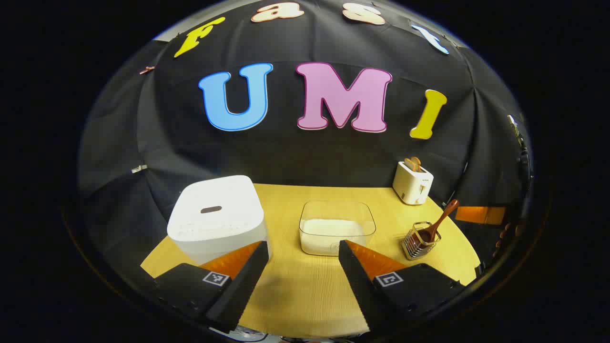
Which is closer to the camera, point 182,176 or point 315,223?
point 315,223

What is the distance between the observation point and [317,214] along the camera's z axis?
487 mm

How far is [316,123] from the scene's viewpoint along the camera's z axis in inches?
20.97

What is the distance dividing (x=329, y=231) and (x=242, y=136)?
526mm

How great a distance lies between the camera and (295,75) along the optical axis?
42.2 centimetres

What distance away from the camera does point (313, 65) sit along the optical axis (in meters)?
0.392

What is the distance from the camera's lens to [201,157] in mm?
655

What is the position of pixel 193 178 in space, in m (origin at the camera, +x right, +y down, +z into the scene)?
(-0.637, 0.014, 0.713)

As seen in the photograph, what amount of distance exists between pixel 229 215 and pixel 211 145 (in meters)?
0.507

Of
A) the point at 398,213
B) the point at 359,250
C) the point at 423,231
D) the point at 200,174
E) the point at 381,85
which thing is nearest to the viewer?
the point at 359,250

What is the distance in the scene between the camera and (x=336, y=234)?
430 millimetres

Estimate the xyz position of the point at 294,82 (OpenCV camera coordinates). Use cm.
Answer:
(-3.4, -37.6, 44.0)

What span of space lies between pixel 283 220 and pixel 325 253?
21.9 cm

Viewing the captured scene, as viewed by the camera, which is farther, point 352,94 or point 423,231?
point 352,94

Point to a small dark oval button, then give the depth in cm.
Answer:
(210,209), 28.7 cm

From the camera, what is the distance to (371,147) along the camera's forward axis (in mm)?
576

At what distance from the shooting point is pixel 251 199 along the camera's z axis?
0.335m

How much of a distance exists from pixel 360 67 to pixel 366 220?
22.82 inches
